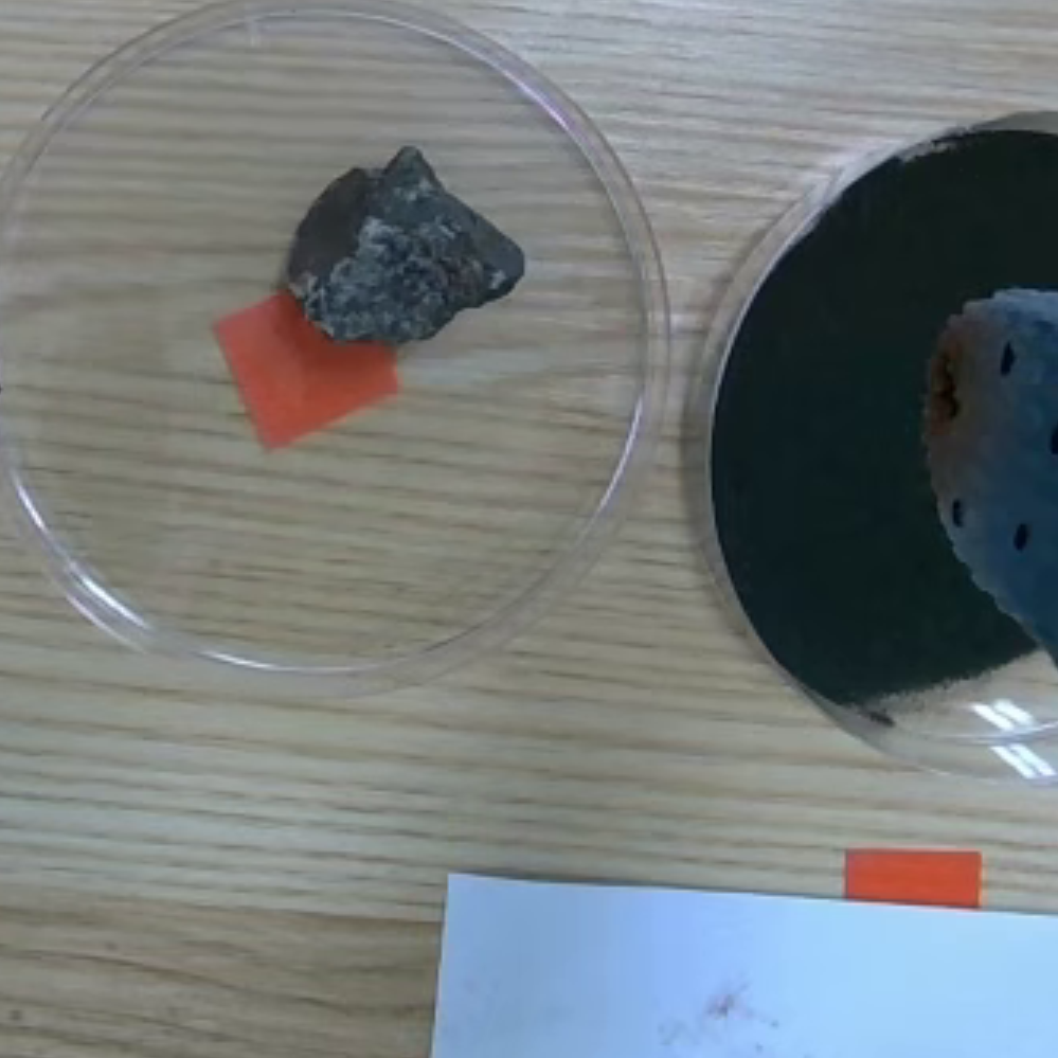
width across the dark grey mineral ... 25mm
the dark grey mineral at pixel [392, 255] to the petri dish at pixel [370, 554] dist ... 44mm
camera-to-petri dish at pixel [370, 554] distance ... 179mm
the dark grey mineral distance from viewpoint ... 165mm
